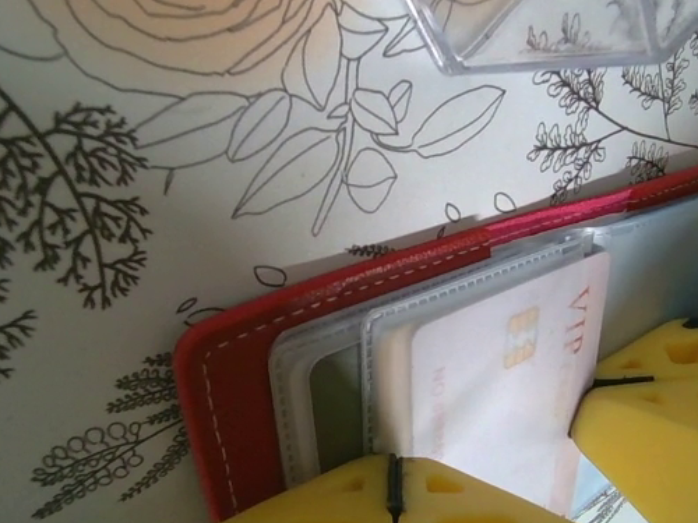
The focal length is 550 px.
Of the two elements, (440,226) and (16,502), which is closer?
(16,502)

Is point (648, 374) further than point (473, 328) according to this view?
Yes

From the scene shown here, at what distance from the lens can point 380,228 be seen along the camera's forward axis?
86mm

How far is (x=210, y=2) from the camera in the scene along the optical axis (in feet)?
0.205

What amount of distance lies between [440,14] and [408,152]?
0.066 ft

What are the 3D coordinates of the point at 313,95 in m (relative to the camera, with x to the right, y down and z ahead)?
(-0.005, -0.022, 0.073)

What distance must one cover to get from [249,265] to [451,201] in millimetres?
37

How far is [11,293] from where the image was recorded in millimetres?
61

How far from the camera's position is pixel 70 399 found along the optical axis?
0.068 meters

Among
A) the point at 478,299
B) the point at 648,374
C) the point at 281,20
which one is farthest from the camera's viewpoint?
the point at 648,374

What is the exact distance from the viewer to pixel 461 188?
3.67 inches

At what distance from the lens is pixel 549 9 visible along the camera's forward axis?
0.091 m

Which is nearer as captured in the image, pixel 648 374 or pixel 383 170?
pixel 383 170

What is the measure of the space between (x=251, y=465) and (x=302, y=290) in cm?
2.8

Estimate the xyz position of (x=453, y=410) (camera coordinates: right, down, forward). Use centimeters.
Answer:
(1.9, 2.7, 9.5)

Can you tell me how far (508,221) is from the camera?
3.99 inches

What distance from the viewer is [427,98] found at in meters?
0.083

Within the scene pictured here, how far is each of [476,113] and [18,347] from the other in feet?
0.239

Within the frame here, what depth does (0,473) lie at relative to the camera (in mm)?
67

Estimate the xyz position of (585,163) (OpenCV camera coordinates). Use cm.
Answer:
(4.9, -2.0, 11.1)

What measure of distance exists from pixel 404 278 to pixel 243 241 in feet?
0.093

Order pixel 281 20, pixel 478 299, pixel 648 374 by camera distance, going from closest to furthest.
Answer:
pixel 281 20
pixel 478 299
pixel 648 374

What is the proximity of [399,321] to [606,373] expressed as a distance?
0.070m
